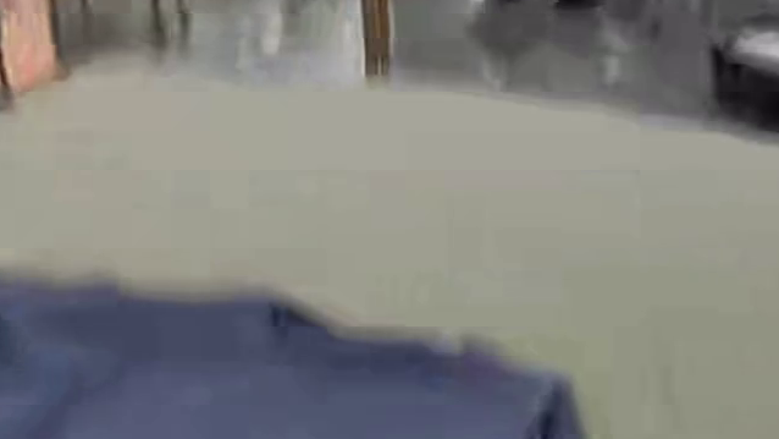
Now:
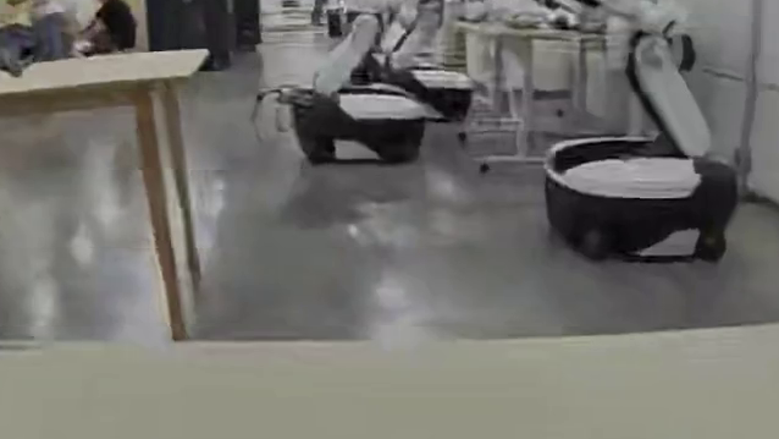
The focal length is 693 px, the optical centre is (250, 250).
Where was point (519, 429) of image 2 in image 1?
[691, 172]
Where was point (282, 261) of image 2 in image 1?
[466, 80]
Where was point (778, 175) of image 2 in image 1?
out of view
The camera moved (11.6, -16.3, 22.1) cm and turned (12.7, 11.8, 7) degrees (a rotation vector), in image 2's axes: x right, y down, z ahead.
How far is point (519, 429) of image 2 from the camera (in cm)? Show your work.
Match in image 1: (691, 172)
Lens distortion: too large to triangulate
Depth ≈ 68.7 cm
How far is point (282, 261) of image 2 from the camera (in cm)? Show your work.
Match in image 1: (466, 80)
Lens distortion: too large to triangulate
Depth ≈ 246.2 cm
